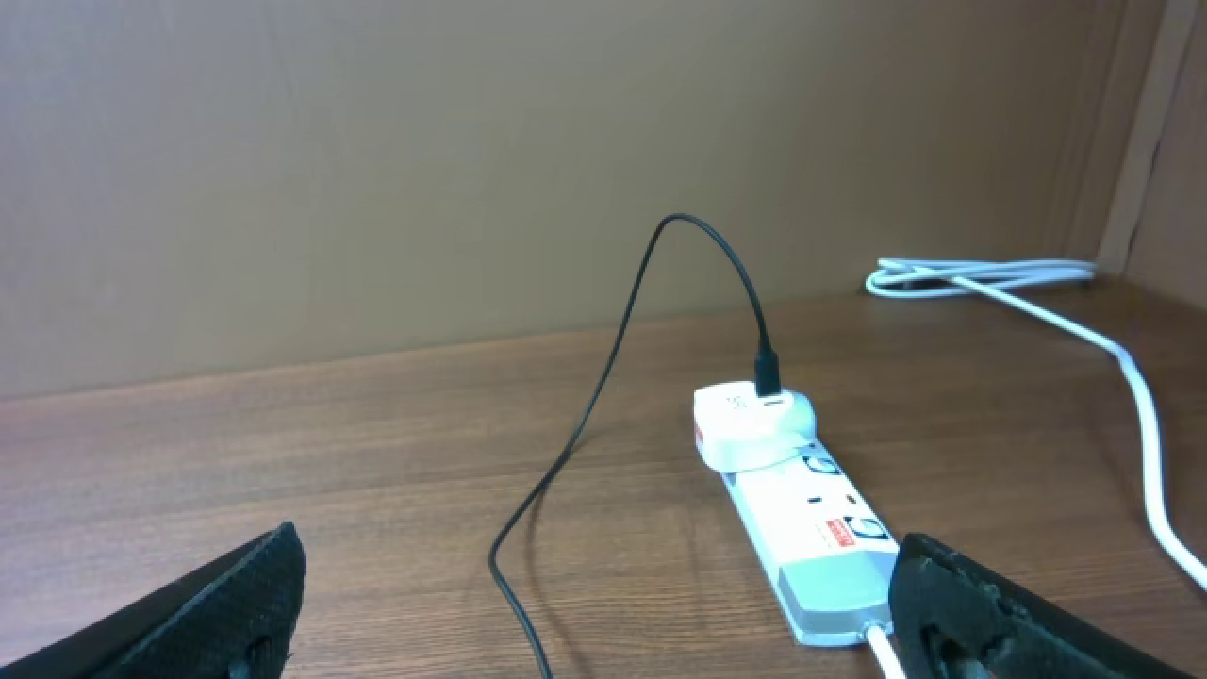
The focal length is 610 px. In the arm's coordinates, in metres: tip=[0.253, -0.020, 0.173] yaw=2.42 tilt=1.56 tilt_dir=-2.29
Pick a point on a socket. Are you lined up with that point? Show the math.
Socket: pixel (802, 519)
Where the gripper would land if lowered straight down: below the image
Offset right in the image ≈ 0.089 m
Offset up in the image ≈ 0.180 m
Image right, in the arm's axes = (cos(yaw), sin(yaw)) = (cos(2.42), sin(2.42)) = (-0.751, 0.661)
Image up, in the arm's axes = (-sin(yaw), cos(yaw)) = (-0.661, -0.751)
Move = offset right × image right + offset up × image up = 0.089 × (-0.751, 0.661) + 0.180 × (-0.661, -0.751) = (-0.186, -0.076) m
New position = tip + move = (0.253, -0.020) + (-0.186, -0.076) = (0.067, -0.096) m
Distance to move = √((-0.186)² + (-0.076)²) = 0.201 m
Lined up (within 0.02 m)? 0.201 ≥ 0.02, so no
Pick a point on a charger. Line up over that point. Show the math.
Charger: pixel (755, 429)
Where the gripper would land if lowered straight down: below the image
Offset right in the image ≈ 0.075 m
Offset up in the image ≈ 0.228 m
Image right, in the arm's axes = (cos(yaw), sin(yaw)) = (cos(2.42), sin(2.42)) = (-0.751, 0.661)
Image up, in the arm's axes = (-sin(yaw), cos(yaw)) = (-0.661, -0.751)
Move = offset right × image right + offset up × image up = 0.075 × (-0.751, 0.661) + 0.228 × (-0.661, -0.751) = (-0.207, -0.122) m
New position = tip + move = (0.253, -0.020) + (-0.207, -0.122) = (0.046, -0.142) m
Distance to move = √((-0.207)² + (-0.122)²) = 0.240 m
Lined up before moving (within 0.02 m)? 0.240 ≥ 0.02, so no
